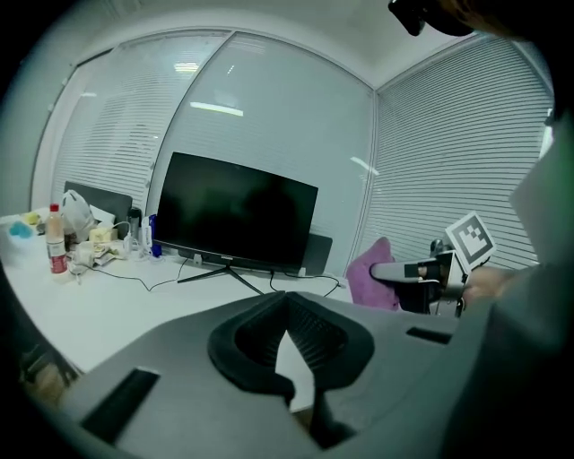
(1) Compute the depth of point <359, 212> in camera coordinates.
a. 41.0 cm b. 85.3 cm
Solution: b
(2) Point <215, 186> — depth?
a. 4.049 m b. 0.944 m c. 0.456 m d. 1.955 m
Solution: c
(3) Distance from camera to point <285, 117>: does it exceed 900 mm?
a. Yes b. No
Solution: b
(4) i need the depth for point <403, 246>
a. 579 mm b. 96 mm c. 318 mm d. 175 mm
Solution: a
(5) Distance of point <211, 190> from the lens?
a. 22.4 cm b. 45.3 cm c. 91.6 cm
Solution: b
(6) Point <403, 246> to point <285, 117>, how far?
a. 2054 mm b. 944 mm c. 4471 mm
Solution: b
